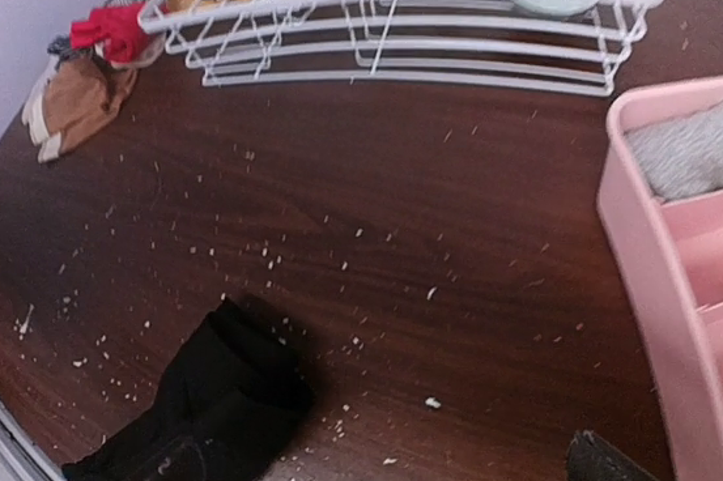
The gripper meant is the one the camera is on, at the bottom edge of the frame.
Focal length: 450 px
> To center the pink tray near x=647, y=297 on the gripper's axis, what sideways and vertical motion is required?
Move the gripper 15cm to the right and 3cm down.
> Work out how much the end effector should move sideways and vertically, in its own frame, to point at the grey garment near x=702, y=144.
You'd move 18cm to the right and 5cm up.
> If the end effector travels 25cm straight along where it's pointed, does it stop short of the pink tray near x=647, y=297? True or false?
false
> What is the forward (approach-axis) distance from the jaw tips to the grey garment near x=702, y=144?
14cm.
